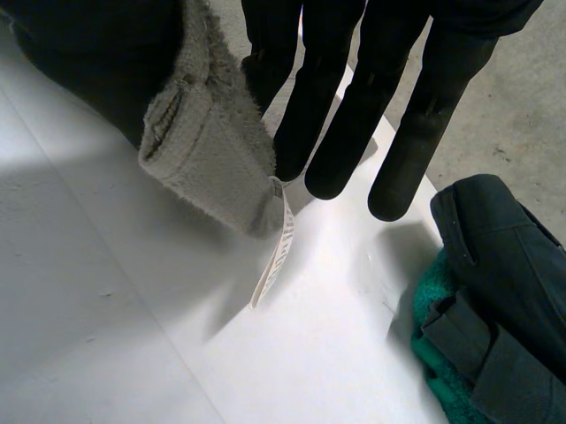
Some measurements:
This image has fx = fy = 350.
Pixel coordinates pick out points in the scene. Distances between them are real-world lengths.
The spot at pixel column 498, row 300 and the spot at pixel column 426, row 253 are 0.146 meters apart.
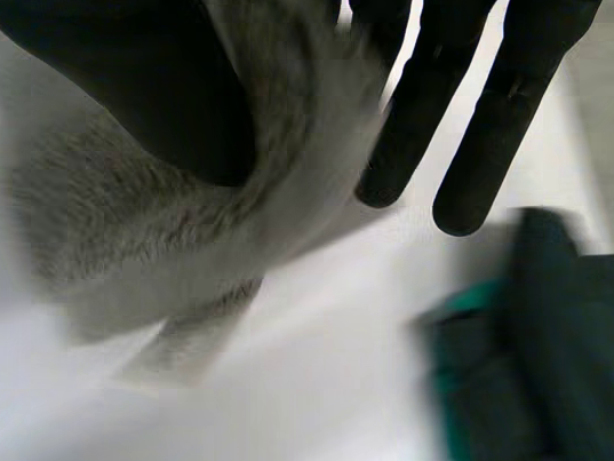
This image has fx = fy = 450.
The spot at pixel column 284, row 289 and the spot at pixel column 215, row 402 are 0.071 meters apart.
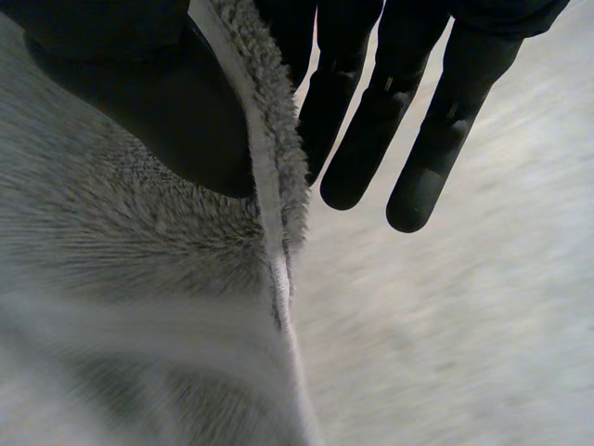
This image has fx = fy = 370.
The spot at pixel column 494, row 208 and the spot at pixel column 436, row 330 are 0.121 meters apart.
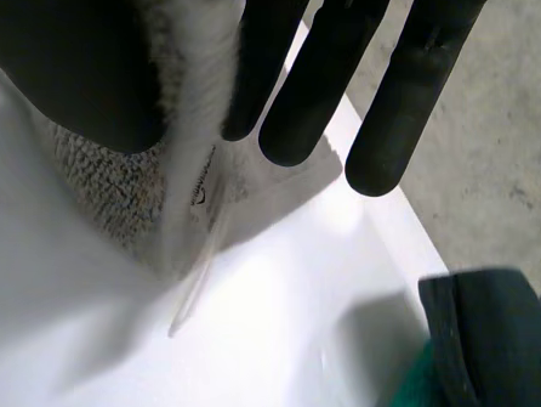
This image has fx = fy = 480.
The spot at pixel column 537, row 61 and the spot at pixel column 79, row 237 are 0.515 meters apart.
